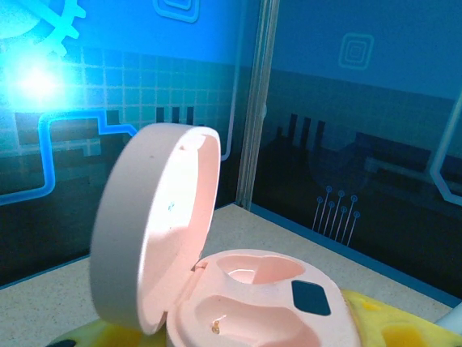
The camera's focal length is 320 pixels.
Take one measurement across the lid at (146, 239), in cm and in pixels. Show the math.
Real span ≈ 4.2 cm
Opposite edges: (121, 325), (181, 124)
Span in the image = √((181 − 121)² + (325 − 124)²) = 210 px
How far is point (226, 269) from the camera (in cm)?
9.6
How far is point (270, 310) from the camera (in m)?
0.073
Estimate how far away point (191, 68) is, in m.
0.727
